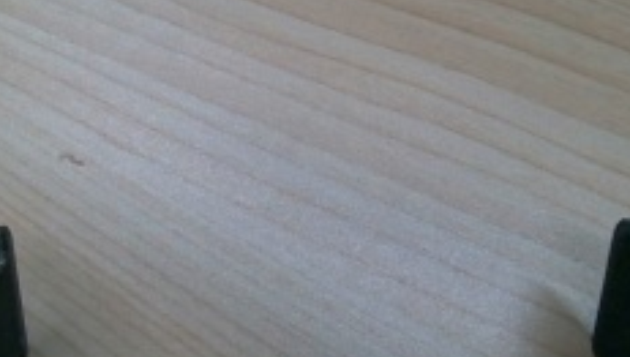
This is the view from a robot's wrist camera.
So how far away from us is the spot at pixel (399, 102) in this picture? 12.2 cm, roughly.
distance camera the spot at pixel (143, 9) It's about 12.8 cm away.
Does the spot at pixel (391, 99) appear closer to the camera than the spot at pixel (165, 268) in this picture? Write 1 for yes and 0 for no. 0
